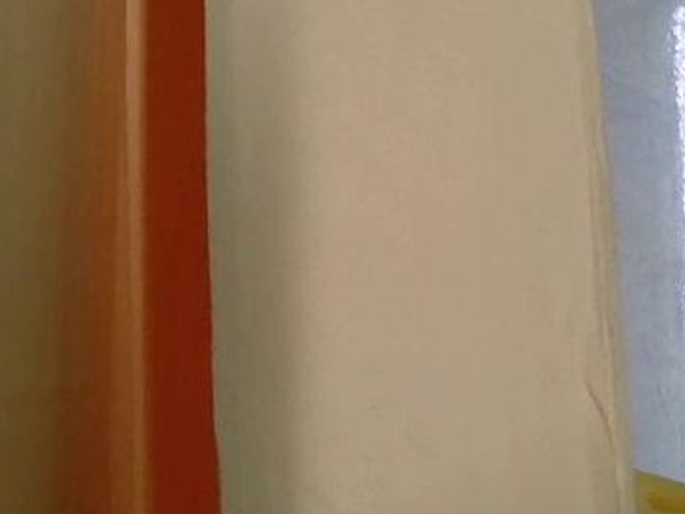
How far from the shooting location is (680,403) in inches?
6.49

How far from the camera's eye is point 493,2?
62 millimetres

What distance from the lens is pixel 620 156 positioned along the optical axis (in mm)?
172

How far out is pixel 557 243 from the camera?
6.2 centimetres

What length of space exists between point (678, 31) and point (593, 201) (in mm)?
136

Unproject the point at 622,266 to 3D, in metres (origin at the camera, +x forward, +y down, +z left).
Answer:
(0.169, 0.002, -0.064)

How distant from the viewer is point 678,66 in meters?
0.17

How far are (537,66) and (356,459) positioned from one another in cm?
3.5

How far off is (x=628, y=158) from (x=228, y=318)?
0.465 feet

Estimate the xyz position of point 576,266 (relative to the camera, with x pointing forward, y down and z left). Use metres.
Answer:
(0.062, 0.001, -0.019)

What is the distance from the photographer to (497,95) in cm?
6.2

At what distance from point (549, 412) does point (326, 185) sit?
1.00 inches

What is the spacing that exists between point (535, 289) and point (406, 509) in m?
0.02

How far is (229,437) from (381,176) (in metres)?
0.02

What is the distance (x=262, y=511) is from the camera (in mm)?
54

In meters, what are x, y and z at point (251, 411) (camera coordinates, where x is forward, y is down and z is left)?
(0.054, 0.011, 0.006)

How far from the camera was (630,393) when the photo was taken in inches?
6.52

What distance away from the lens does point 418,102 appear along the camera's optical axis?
60mm
